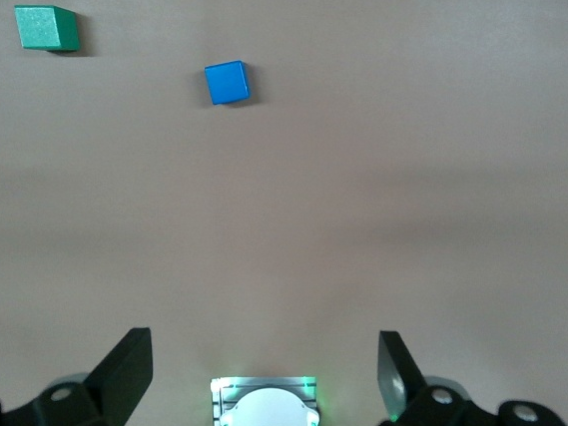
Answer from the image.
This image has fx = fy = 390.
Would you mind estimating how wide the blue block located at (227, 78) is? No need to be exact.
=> 5 centimeters
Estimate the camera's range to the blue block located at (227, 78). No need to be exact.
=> 51 centimeters
